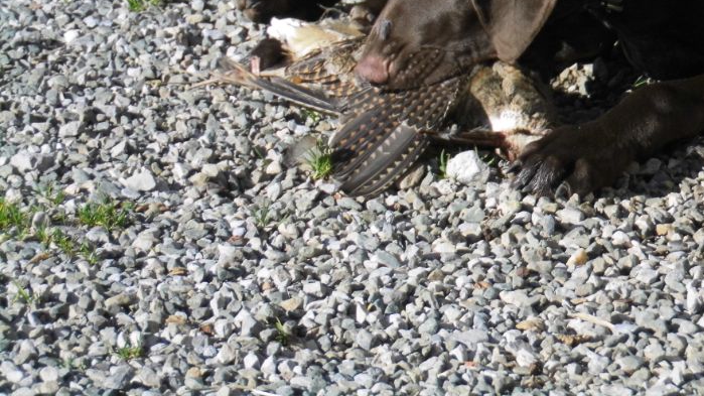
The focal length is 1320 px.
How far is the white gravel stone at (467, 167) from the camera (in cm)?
446.5
